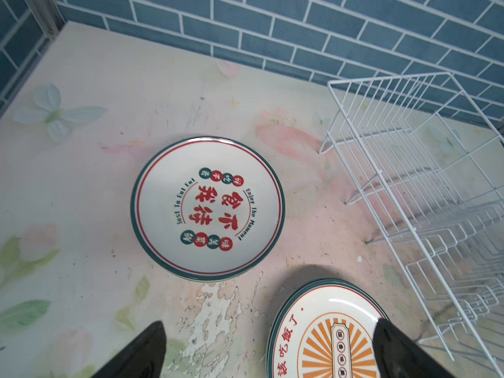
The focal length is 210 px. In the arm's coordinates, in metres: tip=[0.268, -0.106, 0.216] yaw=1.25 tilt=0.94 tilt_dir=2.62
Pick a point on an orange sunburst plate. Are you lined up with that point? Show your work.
Orange sunburst plate: pixel (327, 334)
Going straight down, the gripper lands at: (224, 321)
Error right in the image ≈ 0.144 m
Error up in the image ≈ -0.017 m
Image right, in the arm's axes = (cos(yaw), sin(yaw)) = (cos(1.25), sin(1.25)) = (0.315, 0.949)
Image up, in the arm's axes = (-sin(yaw), cos(yaw)) = (-0.949, 0.315)
Move = error right × image right + error up × image up = 0.144 × (0.315, 0.949) + (-0.017) × (-0.949, 0.315) = (0.061, 0.131) m
Target = tip + move = (0.268, -0.106) + (0.061, 0.131) = (0.329, 0.025) m
Length of the move = √(0.061² + 0.131²) = 0.145 m
Lined up (within 0.02 m)? 0.145 ≥ 0.02, so no
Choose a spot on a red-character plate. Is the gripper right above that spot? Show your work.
Red-character plate: pixel (208, 209)
Going straight down, the gripper lands at: (224, 321)
Error right in the image ≈ -0.037 m
Error up in the image ≈ 0.132 m
Image right, in the arm's axes = (cos(yaw), sin(yaw)) = (cos(1.25), sin(1.25)) = (0.315, 0.949)
Image up, in the arm's axes = (-sin(yaw), cos(yaw)) = (-0.949, 0.315)
Move = error right × image right + error up × image up = -0.037 × (0.315, 0.949) + 0.132 × (-0.949, 0.315) = (-0.137, 0.006) m
Target = tip + move = (0.268, -0.106) + (-0.137, 0.006) = (0.131, -0.100) m
Length of the move = √((-0.137)² + 0.006²) = 0.137 m
Lined up (within 0.02 m)? 0.137 ≥ 0.02, so no
